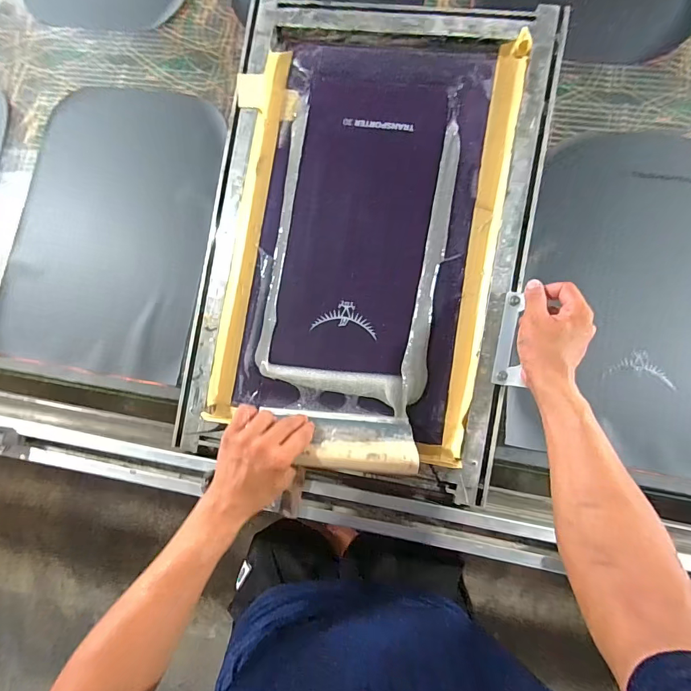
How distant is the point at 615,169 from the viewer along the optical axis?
644 mm

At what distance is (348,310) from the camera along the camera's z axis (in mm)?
576

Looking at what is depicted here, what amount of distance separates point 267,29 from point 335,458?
59.3cm

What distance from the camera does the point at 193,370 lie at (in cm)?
54.8

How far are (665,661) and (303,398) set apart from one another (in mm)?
416

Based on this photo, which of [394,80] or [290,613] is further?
[394,80]

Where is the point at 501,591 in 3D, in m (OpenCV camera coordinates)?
(0.471, 0.757, 1.243)

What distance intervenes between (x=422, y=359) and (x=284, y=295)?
213 millimetres

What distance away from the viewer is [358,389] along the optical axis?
21.95 inches

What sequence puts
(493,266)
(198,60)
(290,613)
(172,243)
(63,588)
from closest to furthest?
(290,613), (493,266), (172,243), (198,60), (63,588)

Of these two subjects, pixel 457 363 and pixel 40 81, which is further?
pixel 40 81

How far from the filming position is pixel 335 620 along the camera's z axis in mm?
430

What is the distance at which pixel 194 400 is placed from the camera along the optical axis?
0.545 metres

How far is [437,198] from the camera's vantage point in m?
0.583

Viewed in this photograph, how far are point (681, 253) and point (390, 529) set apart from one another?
0.555 m

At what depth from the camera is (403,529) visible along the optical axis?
526 mm

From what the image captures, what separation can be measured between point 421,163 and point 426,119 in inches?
2.37

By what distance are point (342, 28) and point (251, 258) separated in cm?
34.1

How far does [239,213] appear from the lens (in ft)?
1.889

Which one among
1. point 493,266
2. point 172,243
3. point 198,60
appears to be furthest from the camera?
point 198,60

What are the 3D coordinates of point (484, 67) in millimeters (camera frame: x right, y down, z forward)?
(183, -375, 592)

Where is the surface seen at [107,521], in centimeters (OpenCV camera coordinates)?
(-85.6, 63.1, 133.0)

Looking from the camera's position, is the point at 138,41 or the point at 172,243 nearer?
the point at 172,243
